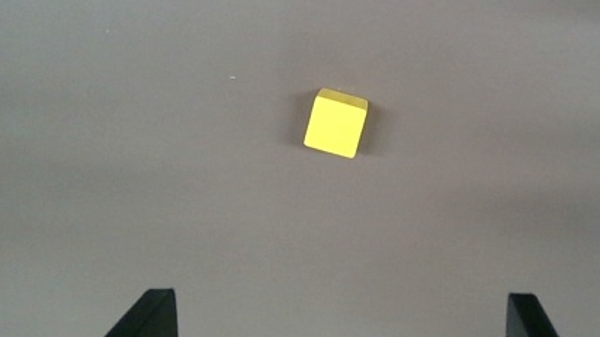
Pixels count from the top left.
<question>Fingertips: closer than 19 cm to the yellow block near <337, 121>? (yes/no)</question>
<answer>No.</answer>
